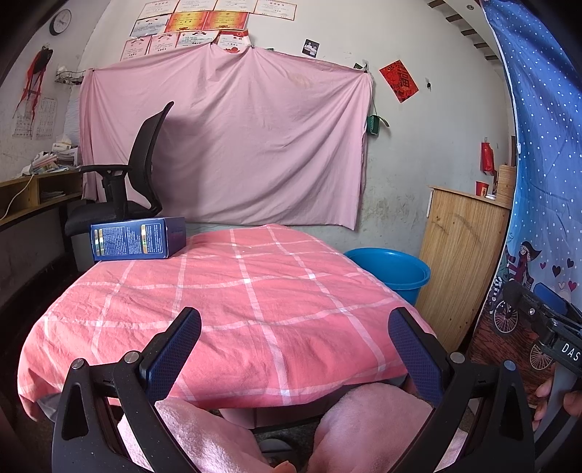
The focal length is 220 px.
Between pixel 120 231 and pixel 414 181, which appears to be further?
pixel 414 181

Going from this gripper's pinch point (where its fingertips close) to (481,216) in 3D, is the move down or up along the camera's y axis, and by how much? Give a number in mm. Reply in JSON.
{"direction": "up", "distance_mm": 144}

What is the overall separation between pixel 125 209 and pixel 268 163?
83.3 centimetres

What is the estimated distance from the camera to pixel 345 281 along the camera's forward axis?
364 millimetres

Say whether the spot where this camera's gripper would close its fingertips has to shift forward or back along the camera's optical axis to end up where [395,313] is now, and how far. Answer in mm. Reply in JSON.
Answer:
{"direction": "back", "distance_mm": 31}

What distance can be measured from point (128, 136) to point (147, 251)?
1.09 metres

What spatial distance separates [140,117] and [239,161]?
690mm

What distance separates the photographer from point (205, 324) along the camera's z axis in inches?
9.19

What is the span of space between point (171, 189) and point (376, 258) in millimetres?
1118

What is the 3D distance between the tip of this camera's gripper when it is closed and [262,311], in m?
0.15

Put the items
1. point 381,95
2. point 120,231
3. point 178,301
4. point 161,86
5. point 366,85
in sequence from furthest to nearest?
1. point 381,95
2. point 366,85
3. point 161,86
4. point 120,231
5. point 178,301

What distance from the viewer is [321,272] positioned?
1.237ft

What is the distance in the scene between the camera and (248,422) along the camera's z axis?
0.30 meters

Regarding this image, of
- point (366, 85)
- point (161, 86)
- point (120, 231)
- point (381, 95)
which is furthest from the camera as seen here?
point (381, 95)

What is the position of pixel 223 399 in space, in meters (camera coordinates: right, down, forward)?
(-0.068, 0.153, 0.176)

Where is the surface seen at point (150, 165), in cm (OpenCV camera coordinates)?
(-59.6, -33.5, 75.6)

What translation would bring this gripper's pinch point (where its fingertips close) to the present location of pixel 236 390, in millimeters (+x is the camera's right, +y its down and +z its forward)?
(-54, 106, 48)

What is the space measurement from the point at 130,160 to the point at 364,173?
1.50 metres

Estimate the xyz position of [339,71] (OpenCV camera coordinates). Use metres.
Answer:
(0.320, -1.172, 1.142)

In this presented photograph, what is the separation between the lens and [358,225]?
5.250 ft

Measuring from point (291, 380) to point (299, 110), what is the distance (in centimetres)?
138.4

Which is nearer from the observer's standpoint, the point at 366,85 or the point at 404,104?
the point at 366,85

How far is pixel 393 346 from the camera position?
0.698 ft

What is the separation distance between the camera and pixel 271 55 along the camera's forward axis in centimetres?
101.0

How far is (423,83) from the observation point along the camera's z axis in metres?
1.35

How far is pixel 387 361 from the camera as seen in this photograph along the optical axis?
0.20 meters
